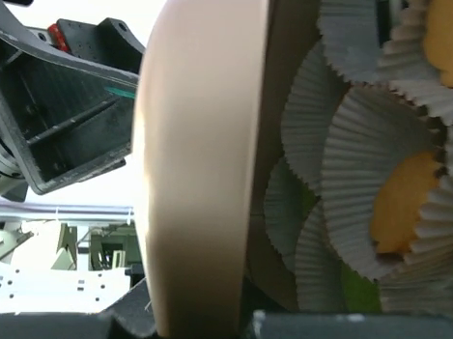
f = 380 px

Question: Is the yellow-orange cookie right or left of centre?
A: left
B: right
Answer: B: right

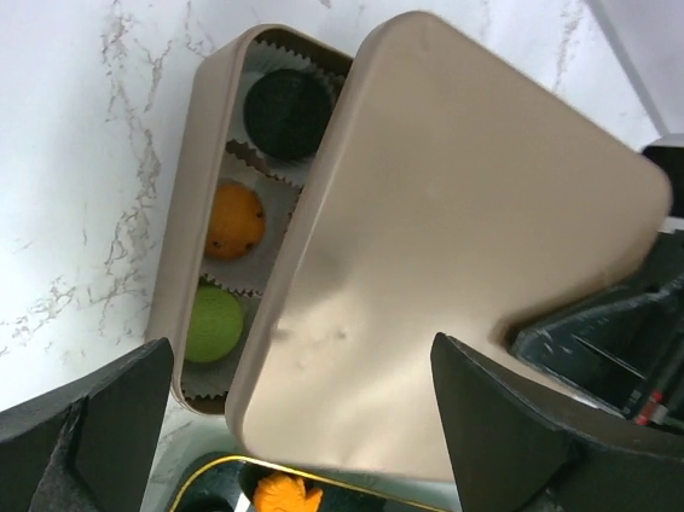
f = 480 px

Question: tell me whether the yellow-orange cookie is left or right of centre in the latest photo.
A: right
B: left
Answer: B: left

